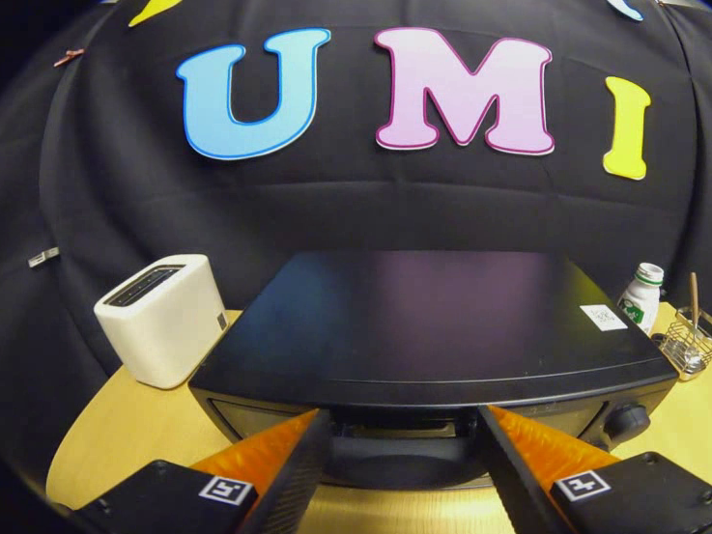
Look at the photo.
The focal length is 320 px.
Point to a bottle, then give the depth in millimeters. (642, 296), 266 mm
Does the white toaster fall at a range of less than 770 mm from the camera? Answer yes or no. yes
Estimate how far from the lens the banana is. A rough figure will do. I can't see the banana here.
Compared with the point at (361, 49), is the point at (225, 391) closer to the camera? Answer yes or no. yes
